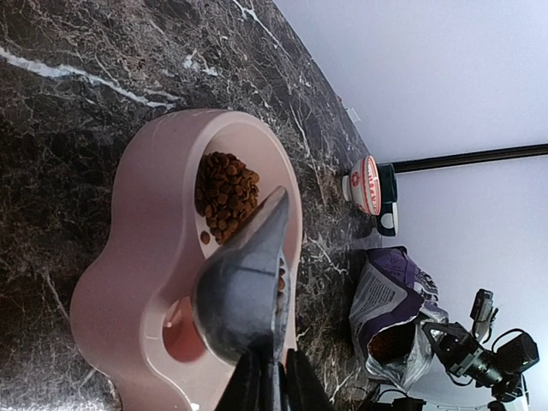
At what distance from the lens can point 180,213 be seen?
138mm

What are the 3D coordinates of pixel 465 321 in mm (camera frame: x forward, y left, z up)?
(728, -624, -361)

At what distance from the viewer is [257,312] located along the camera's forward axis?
90 millimetres

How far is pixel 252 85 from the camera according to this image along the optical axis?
303mm

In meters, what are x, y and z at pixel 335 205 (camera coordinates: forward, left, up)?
(0.495, -0.117, 0.001)

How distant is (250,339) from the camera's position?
0.088m

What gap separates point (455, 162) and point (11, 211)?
1.093 m

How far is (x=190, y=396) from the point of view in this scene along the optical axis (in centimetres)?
12.4

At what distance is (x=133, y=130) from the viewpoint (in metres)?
0.172

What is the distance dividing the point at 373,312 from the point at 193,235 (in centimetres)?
40.9

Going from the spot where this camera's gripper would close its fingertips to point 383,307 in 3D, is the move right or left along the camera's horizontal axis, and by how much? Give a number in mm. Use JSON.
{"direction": "right", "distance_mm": 189}

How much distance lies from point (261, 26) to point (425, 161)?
812mm

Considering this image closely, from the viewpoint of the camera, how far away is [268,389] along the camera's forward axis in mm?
68

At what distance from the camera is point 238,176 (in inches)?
8.76

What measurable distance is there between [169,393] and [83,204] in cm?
10.8

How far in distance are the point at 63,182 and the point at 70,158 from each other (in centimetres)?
1.4

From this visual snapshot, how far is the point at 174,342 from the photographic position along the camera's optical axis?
138mm

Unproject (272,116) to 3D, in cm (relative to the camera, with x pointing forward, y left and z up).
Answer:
(33.5, -0.7, 10.6)

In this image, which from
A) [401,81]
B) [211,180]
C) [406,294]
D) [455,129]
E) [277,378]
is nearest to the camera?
[277,378]

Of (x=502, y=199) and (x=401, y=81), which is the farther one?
(x=502, y=199)

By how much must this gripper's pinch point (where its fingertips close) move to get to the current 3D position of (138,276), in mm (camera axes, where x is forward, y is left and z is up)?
(31, 61, 22)

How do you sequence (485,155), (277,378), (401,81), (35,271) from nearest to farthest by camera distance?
1. (277,378)
2. (35,271)
3. (401,81)
4. (485,155)

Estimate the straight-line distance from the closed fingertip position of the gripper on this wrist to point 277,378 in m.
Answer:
0.021

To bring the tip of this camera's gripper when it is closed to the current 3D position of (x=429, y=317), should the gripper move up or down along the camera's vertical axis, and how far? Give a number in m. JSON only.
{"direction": "down", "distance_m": 0.125}

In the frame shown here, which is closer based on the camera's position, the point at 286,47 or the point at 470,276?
the point at 286,47

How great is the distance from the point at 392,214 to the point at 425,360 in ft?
1.285

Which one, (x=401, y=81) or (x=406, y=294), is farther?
(x=401, y=81)
